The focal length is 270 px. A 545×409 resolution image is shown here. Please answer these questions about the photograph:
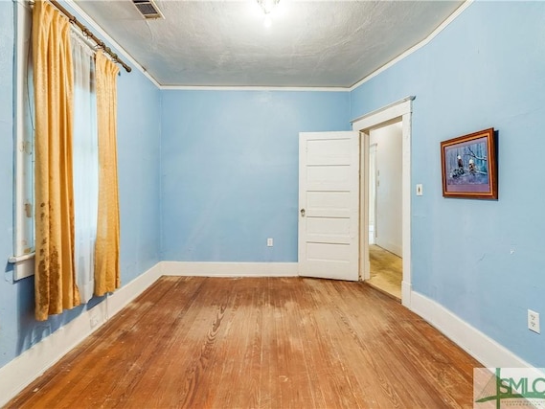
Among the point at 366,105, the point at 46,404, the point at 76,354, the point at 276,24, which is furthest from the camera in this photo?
the point at 366,105

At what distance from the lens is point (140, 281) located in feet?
10.5

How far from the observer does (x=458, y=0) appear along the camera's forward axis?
2.11m

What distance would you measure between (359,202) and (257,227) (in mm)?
1481

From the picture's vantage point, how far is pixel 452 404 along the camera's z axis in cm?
155

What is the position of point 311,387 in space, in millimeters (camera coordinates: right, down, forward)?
(240, 1130, 1666)

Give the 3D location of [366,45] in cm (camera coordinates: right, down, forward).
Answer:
(95, -162, 277)

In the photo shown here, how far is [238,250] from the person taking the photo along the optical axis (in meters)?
3.94

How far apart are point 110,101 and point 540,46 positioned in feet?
10.3

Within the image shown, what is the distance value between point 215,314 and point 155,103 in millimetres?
2887

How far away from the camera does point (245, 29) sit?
8.08 feet

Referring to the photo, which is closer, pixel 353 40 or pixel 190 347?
pixel 190 347

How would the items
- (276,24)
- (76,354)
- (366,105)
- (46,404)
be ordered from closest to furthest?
(46,404)
(76,354)
(276,24)
(366,105)

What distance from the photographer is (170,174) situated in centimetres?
388

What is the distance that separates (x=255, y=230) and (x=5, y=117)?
2.90 meters

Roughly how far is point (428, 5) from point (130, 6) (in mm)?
2380

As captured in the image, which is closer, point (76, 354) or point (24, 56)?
point (24, 56)

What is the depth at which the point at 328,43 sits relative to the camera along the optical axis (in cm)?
271

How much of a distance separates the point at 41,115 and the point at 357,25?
100 inches

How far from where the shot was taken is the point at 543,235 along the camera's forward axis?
160 centimetres

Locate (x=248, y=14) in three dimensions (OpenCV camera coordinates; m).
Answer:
(-0.21, -1.60, 2.27)

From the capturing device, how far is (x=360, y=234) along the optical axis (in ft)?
12.2

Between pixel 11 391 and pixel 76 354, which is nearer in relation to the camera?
pixel 11 391
